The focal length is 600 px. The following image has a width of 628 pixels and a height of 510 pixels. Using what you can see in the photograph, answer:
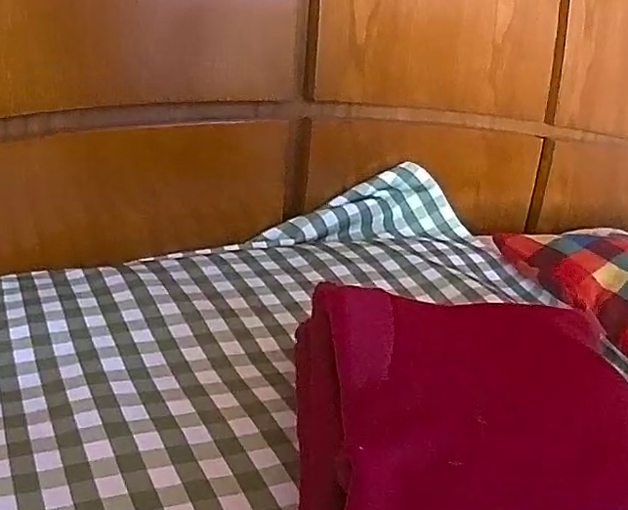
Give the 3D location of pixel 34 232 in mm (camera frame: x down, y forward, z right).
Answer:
(-26, 481, -237)

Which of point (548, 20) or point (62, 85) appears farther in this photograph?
point (548, 20)

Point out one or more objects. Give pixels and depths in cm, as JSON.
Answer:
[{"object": "dark red knitted garment", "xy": [485, 479], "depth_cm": 23.7}, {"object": "green-and-white checked bed cover", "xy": [26, 469], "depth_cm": 27.2}]

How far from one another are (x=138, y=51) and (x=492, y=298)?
1.204 ft

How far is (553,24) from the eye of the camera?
2.195 ft

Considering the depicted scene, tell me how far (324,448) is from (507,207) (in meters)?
0.55

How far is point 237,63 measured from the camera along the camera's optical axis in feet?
1.72

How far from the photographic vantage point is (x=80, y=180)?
19.21 inches

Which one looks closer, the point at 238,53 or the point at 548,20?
the point at 238,53

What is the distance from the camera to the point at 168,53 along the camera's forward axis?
19.24 inches

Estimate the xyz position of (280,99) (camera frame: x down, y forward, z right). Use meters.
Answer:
(-0.147, 0.555, -0.027)

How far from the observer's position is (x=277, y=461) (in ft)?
1.01

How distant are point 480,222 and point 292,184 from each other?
0.27 meters

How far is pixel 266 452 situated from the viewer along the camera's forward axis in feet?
1.02

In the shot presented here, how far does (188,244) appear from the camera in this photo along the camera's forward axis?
0.56 m

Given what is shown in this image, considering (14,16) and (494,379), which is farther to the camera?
(14,16)

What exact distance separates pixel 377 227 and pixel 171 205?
0.22 m

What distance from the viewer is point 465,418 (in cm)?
27.4
